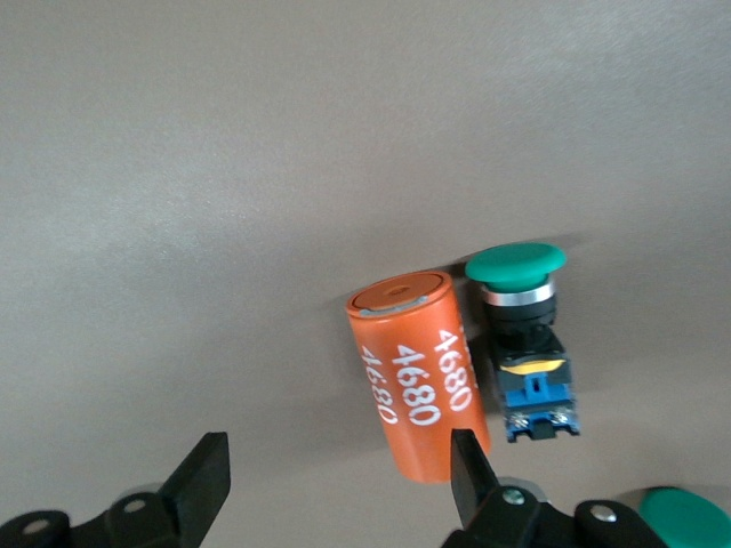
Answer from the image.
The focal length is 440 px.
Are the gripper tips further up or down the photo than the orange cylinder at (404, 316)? Down.
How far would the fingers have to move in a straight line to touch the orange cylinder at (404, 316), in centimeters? 5.4 centimeters.
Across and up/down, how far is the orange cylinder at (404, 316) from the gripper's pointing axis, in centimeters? Right 2.4 centimeters and up 4.8 centimeters.
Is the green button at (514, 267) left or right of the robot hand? Right.
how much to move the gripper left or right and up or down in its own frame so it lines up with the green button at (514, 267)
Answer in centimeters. Right 6.7 centimeters and up 6.6 centimeters.
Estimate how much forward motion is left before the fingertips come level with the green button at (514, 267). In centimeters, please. 1.3 centimeters.
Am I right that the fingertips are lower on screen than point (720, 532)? No.
